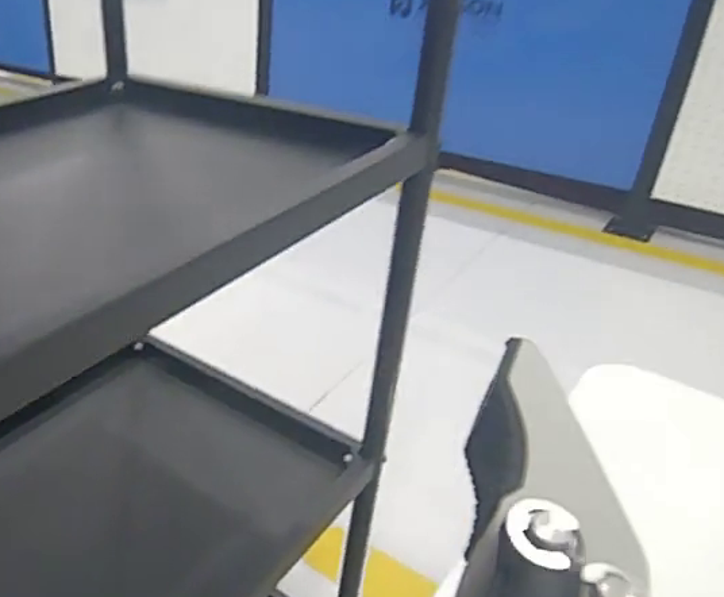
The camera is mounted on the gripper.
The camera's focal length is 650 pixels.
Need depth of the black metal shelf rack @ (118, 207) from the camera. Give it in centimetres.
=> 38.6 centimetres
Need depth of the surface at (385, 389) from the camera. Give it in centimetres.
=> 65.1 centimetres
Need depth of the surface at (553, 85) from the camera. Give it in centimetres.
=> 228.4 centimetres
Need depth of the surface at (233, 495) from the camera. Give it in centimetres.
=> 65.1 centimetres
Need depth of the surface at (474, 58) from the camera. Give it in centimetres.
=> 234.7 centimetres
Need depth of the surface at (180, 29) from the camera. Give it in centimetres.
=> 272.6 centimetres
